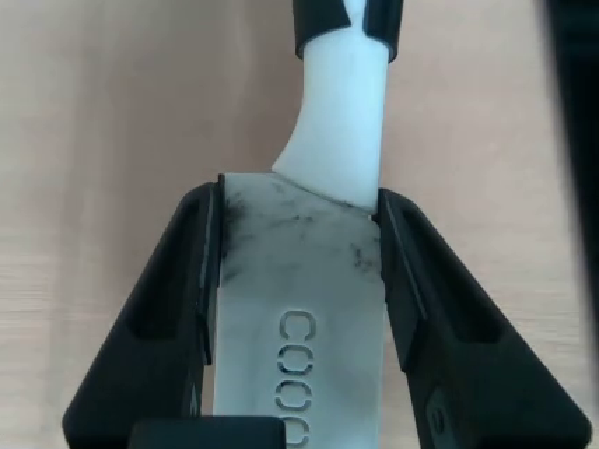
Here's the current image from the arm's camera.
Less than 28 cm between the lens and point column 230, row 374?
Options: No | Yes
Yes
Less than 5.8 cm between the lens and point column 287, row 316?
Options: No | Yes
No
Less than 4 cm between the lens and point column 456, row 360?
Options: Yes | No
No
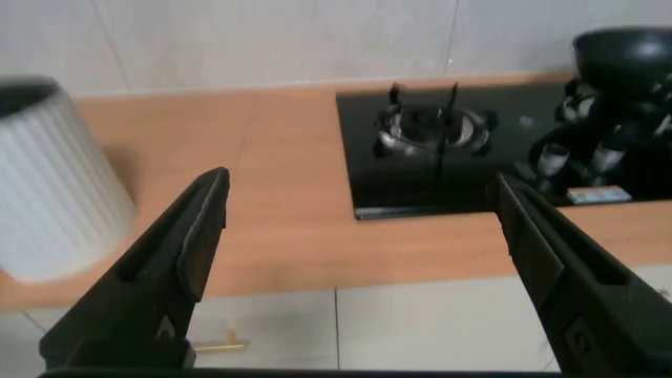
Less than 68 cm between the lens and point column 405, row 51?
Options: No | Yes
No
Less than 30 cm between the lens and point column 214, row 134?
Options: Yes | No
No
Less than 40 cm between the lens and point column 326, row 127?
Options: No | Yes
No
